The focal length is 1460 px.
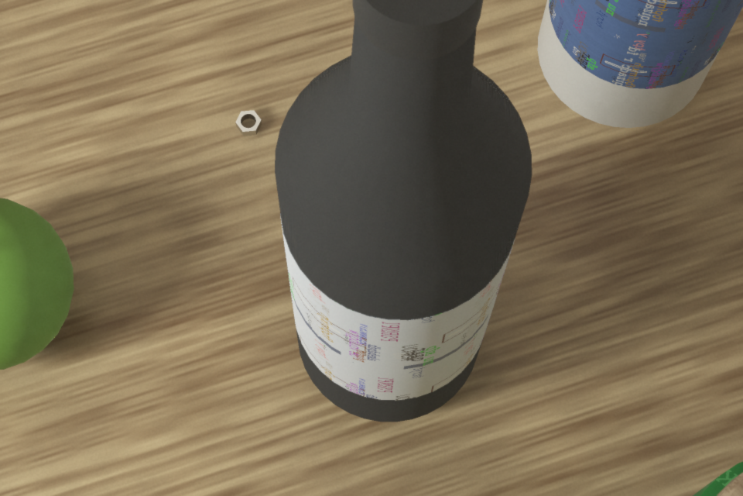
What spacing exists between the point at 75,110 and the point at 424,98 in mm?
319

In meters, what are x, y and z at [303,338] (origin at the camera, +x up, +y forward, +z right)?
(-0.034, 0.548, -0.026)

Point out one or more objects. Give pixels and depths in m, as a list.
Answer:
- bottle (399,208): 0.394 m

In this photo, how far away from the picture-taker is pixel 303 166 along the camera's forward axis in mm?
409

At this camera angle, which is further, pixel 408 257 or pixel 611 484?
pixel 611 484

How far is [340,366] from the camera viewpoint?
529 millimetres

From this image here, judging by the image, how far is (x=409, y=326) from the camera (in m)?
0.458

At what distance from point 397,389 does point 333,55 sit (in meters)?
0.176

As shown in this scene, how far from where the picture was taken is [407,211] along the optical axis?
395 millimetres

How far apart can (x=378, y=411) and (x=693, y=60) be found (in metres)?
0.187

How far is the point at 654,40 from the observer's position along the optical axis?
1.832 feet

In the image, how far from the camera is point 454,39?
0.328 m

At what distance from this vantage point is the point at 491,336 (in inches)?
23.84

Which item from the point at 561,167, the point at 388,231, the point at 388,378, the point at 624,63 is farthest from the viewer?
the point at 561,167

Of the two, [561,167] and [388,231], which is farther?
[561,167]

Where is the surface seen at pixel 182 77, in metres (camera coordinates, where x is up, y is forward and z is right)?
(0.075, 0.642, -0.083)

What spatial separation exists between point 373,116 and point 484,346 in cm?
25.1

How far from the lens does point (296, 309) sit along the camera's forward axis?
521 millimetres
